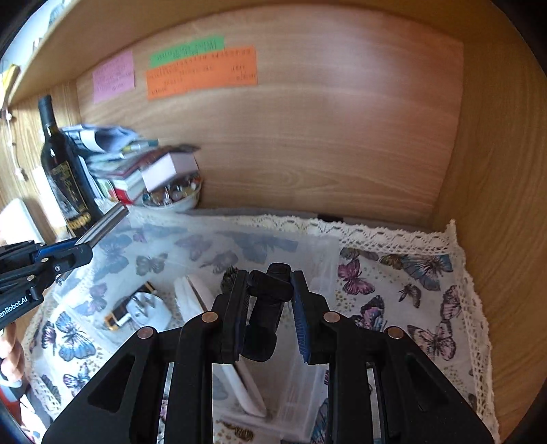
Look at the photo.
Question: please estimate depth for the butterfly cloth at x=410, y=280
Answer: 219 millimetres

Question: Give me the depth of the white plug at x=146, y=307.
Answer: 169 millimetres

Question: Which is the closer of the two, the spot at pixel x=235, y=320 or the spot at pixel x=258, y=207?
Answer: The spot at pixel x=235, y=320

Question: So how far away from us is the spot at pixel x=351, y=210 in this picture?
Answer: 339 millimetres

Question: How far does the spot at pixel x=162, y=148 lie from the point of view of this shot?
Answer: 297 millimetres

